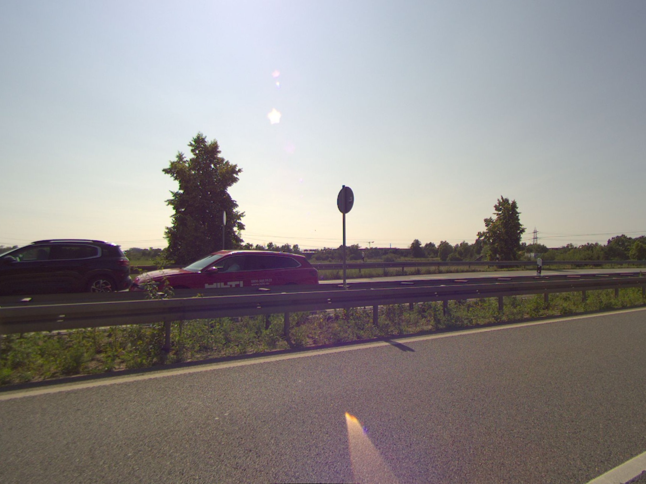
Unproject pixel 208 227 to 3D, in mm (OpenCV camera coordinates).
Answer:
(-6150, -759, 21178)

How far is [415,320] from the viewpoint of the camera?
8.23 metres

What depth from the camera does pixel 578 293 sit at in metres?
12.2

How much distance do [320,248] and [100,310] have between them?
682cm

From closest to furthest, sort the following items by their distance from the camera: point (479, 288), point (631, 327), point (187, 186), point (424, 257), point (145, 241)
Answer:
point (631, 327) → point (479, 288) → point (145, 241) → point (187, 186) → point (424, 257)

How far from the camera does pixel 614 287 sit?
1425 centimetres

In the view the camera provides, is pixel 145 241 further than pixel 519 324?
Yes

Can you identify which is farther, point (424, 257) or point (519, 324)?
point (424, 257)

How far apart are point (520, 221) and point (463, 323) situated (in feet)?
120

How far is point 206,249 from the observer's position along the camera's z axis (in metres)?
20.4

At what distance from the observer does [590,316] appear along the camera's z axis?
29.3 feet

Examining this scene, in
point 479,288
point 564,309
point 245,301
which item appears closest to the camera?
point 245,301

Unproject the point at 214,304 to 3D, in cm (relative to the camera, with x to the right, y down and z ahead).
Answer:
(-163, 91, 594)

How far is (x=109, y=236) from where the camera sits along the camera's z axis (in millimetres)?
12279

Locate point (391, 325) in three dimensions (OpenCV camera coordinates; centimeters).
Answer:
(125, 148, 736)

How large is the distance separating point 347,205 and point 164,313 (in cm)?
478

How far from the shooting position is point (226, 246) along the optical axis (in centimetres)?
2070

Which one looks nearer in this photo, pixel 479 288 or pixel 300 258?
pixel 479 288

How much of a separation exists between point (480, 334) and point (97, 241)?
10.1 metres

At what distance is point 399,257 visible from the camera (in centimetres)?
2453

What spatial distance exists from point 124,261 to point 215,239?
15.4 metres

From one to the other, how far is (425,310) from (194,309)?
5.54 metres

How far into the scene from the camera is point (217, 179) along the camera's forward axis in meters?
21.2
